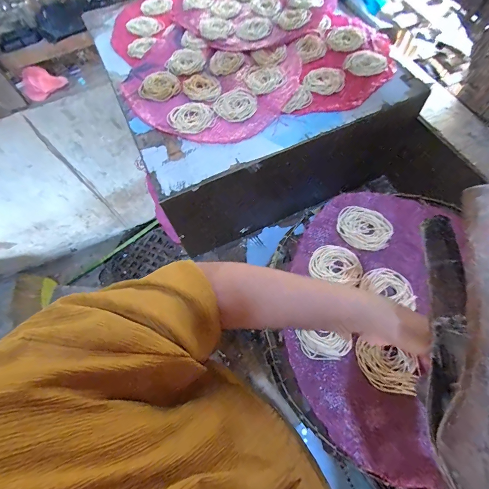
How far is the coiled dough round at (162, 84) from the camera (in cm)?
57.7
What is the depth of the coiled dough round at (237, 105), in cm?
54.0
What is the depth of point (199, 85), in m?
0.568
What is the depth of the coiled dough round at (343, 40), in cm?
60.2
